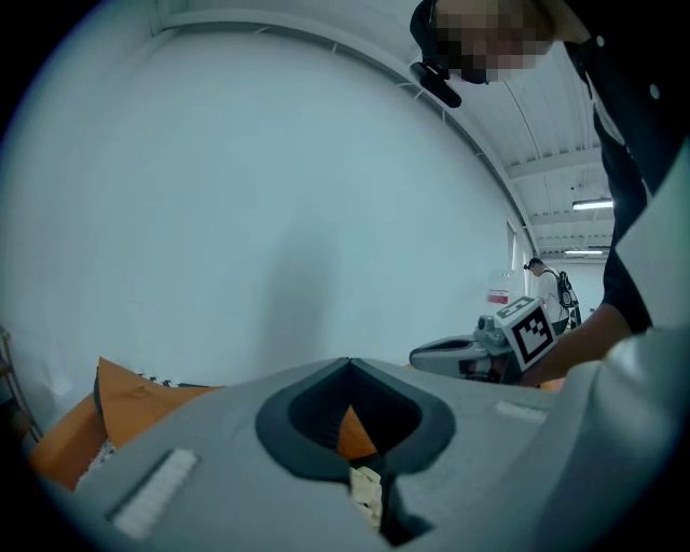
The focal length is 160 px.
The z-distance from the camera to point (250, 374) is 49 centimeters.
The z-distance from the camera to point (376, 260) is 71 centimeters.
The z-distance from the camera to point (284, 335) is 55 centimeters.
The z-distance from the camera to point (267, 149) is 49 centimeters.
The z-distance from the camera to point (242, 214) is 47 centimeters.
